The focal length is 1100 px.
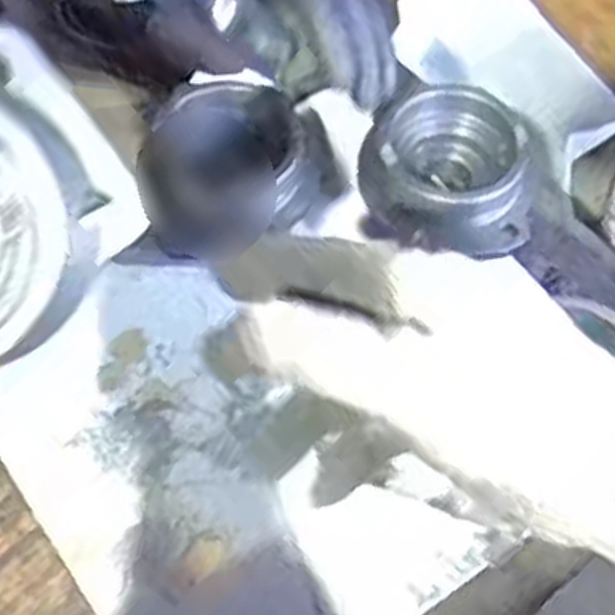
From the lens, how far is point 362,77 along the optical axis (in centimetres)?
56.2

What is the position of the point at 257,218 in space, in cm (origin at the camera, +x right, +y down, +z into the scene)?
(-2.9, -5.2, 64.8)

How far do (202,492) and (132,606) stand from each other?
0.07 m

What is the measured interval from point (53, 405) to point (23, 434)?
0.02m

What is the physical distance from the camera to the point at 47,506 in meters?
0.57

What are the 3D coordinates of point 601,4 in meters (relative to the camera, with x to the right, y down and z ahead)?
(0.284, -0.294, 1.046)

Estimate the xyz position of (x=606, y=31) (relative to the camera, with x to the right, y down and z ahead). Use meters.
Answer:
(0.291, -0.269, 1.053)

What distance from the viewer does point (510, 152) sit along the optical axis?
62.6 cm

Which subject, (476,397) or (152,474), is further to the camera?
(152,474)

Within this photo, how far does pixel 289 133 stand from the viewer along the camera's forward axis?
637 millimetres

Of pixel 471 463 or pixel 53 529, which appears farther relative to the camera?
pixel 53 529

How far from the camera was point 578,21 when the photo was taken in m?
1.08

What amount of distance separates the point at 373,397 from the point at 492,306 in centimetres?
4.2

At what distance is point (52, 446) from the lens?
582mm

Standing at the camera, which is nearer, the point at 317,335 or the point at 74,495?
the point at 317,335

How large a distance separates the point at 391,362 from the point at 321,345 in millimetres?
21

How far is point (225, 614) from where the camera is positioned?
53.6 cm

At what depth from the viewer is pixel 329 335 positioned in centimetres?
30.9

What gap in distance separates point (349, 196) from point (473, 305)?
34.0 cm

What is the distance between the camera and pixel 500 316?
0.987 ft

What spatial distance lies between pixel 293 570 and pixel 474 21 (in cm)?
69.3
